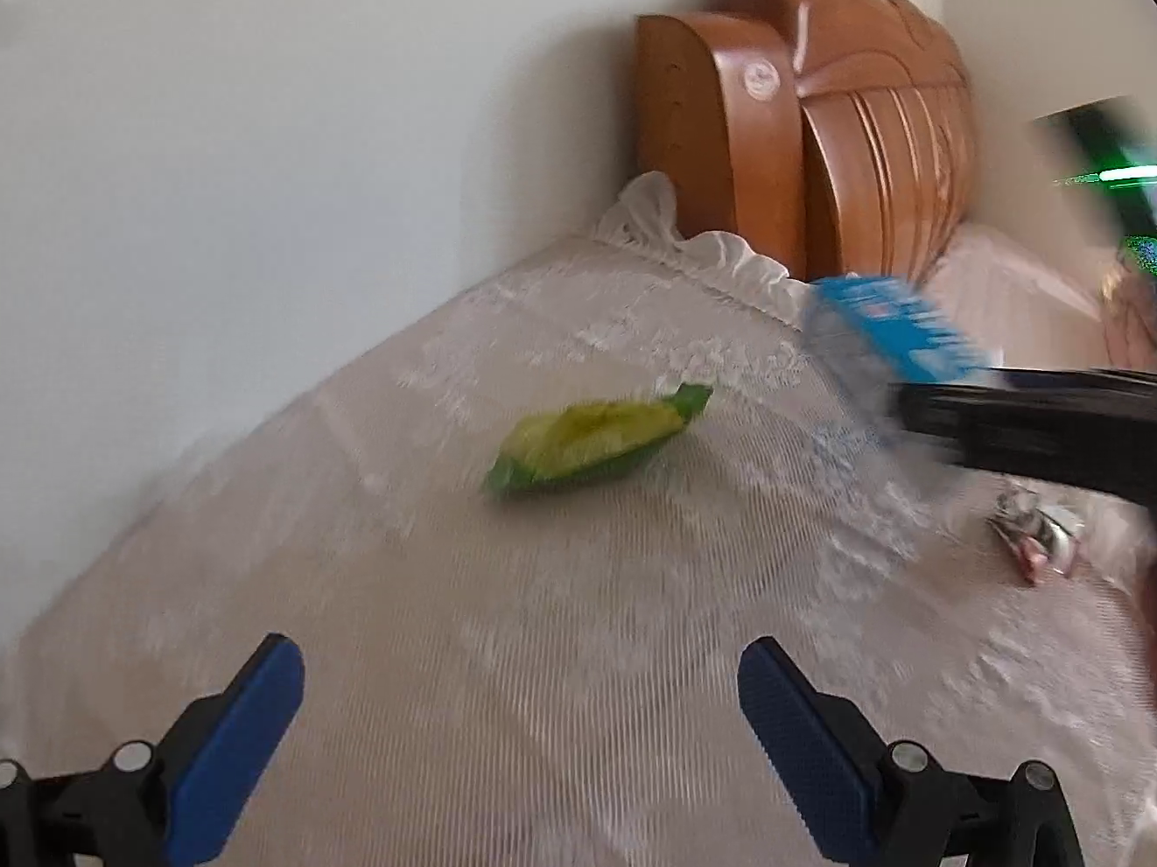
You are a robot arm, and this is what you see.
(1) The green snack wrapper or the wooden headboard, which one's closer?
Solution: green snack wrapper
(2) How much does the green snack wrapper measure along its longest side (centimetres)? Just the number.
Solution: 9.5
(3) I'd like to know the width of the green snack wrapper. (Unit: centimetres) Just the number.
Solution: 3.6
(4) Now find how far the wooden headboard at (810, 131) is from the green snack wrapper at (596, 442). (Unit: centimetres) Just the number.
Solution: 40.1
